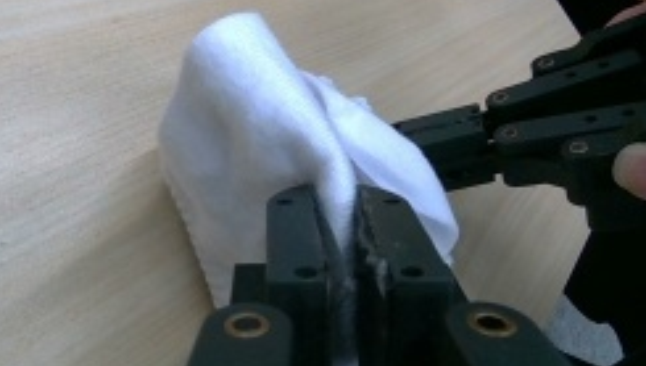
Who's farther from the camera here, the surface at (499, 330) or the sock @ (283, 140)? The sock @ (283, 140) is deeper.
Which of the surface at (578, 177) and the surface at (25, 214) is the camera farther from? The surface at (578, 177) is deeper.
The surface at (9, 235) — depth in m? About 0.13m.
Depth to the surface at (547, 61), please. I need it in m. 0.21m from the camera.
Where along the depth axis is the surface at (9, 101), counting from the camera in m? Depth: 0.14m.
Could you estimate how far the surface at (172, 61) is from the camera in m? Somewhere near 0.18m.
